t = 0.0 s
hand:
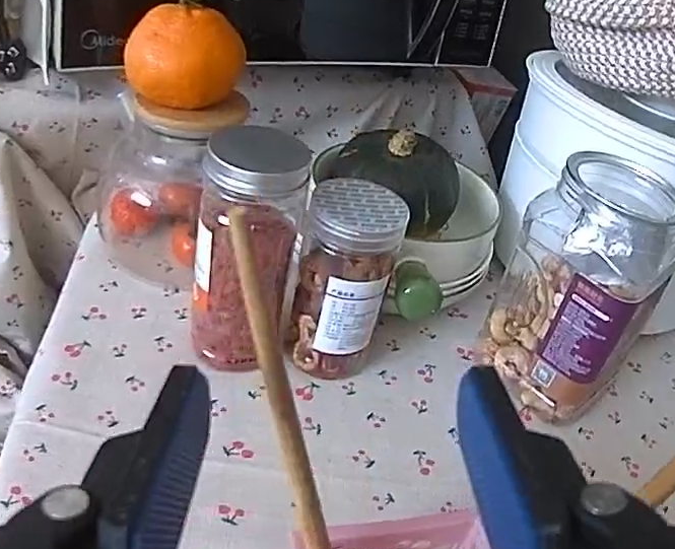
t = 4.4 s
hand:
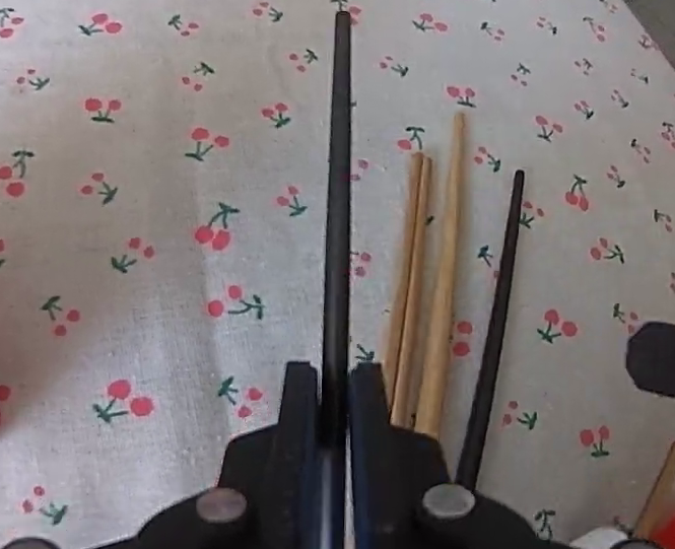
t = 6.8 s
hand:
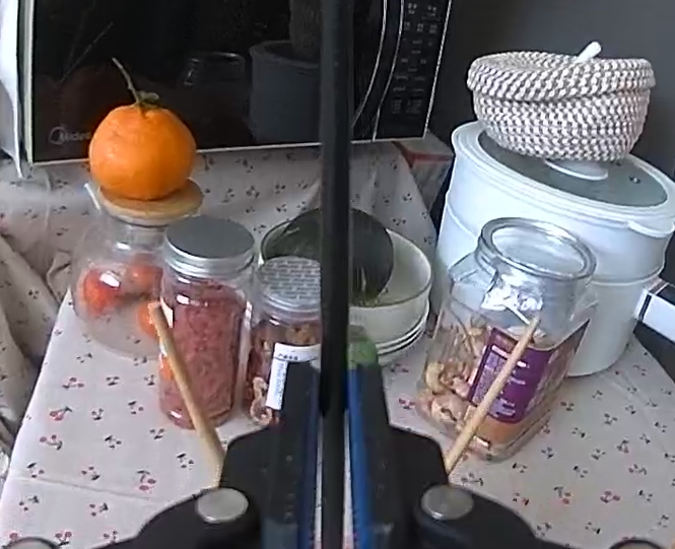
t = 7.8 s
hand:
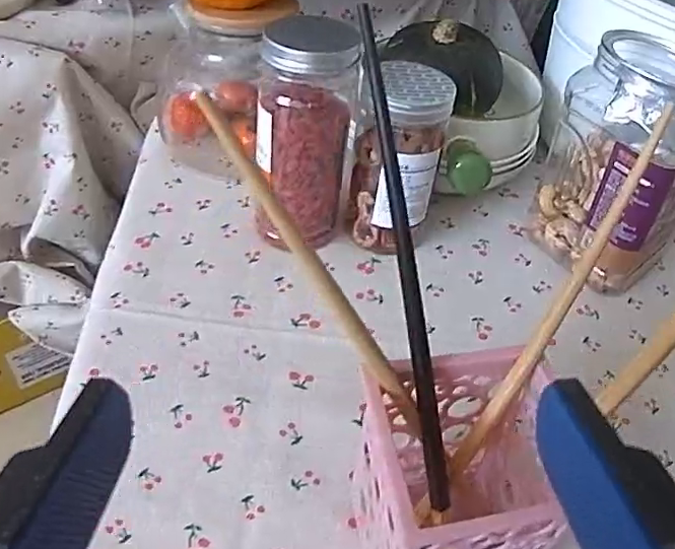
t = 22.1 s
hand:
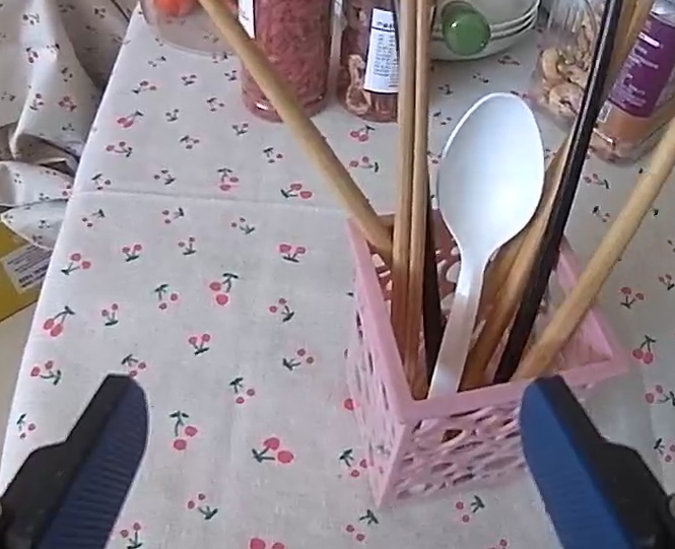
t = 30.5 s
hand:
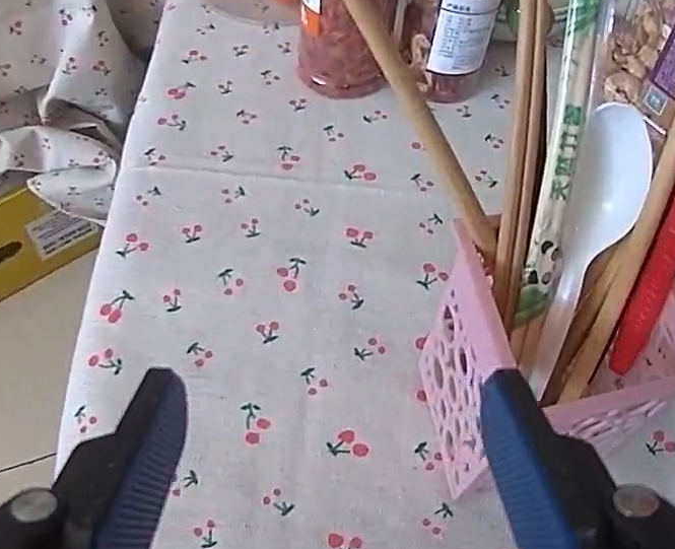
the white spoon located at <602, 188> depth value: 19.3 cm.
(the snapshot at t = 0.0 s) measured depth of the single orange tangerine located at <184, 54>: 36.8 cm.
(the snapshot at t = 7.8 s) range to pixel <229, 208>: 44.5 cm.
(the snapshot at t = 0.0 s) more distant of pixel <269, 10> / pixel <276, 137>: Pixel <269, 10>.
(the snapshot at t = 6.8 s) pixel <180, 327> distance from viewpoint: 39.1 cm.
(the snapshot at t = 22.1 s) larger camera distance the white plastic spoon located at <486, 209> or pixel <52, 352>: Pixel <52, 352>.
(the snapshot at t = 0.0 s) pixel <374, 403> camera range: 39.6 cm.
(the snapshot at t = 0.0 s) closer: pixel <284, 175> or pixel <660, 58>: Pixel <284, 175>.
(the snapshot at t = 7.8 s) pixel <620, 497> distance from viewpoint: 8.2 cm.
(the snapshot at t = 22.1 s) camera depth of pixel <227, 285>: 30.9 cm.
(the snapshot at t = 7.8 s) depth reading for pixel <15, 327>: 57.8 cm.
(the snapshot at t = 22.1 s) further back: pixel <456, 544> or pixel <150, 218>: Pixel <150, 218>.
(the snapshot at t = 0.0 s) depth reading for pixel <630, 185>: 36.3 cm.
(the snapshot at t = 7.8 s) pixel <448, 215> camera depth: 46.3 cm.
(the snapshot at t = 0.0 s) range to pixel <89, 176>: 52.8 cm.
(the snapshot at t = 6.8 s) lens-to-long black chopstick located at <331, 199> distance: 11.2 cm.
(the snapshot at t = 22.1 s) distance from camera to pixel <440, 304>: 22.2 cm.
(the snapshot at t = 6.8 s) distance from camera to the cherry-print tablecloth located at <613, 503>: 42.4 cm.
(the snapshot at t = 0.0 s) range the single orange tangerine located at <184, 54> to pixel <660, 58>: 33.9 cm.
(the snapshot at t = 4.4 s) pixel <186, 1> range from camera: 24.4 cm.
